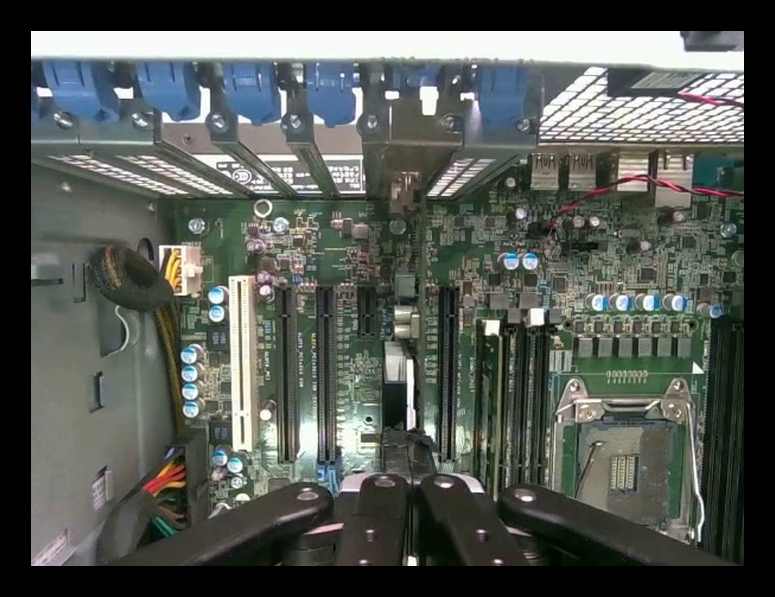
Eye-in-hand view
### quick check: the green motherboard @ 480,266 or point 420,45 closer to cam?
The closer one is point 420,45.

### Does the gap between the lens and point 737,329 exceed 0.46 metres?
no

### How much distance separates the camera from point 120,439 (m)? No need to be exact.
That's 0.19 metres.

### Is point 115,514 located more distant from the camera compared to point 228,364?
no

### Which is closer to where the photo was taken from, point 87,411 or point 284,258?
Closer: point 87,411

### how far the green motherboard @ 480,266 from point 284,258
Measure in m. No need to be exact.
roughly 0.10 metres

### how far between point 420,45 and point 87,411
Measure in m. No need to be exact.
It's about 0.17 metres.

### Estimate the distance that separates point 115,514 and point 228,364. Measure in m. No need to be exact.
It's about 0.08 metres.

